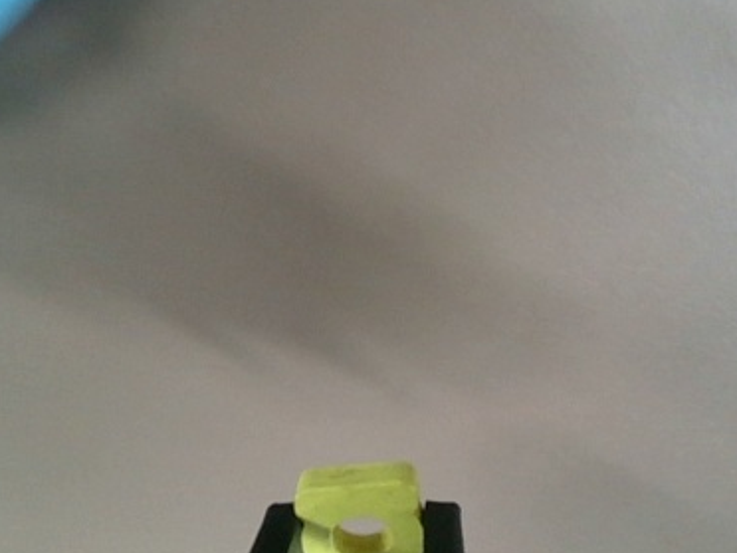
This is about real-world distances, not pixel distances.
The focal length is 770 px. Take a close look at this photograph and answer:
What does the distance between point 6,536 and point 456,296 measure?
0.19 meters

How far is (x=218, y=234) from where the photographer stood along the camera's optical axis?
0.22 metres

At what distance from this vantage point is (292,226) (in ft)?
0.71

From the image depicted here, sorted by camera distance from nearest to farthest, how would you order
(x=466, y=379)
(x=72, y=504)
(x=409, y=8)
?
(x=409, y=8), (x=466, y=379), (x=72, y=504)

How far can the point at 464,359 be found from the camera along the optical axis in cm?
22.3

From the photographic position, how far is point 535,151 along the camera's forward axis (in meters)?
0.20

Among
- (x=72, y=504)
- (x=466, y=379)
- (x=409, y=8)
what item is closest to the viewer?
(x=409, y=8)

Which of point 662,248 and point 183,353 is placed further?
point 183,353

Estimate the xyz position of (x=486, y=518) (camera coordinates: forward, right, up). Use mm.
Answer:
(245, 38, -77)

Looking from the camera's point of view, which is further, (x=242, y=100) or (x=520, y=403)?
(x=520, y=403)

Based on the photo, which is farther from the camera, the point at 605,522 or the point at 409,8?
the point at 605,522

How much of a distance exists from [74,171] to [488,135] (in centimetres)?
11.6

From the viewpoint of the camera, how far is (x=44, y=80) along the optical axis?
0.688 feet

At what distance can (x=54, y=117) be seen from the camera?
0.21 meters

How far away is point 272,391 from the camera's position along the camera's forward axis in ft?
0.78

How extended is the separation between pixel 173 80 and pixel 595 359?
5.47 inches

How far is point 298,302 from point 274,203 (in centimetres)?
3.0

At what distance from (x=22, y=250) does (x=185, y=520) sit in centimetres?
10.4

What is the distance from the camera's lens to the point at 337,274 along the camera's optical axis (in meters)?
0.22

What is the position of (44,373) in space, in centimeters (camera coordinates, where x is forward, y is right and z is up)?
(25.0, -10.2, -3.1)

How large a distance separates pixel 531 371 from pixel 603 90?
0.08 metres

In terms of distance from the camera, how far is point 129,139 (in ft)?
0.70

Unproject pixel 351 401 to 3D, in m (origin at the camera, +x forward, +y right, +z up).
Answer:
(0.235, -0.005, -0.038)
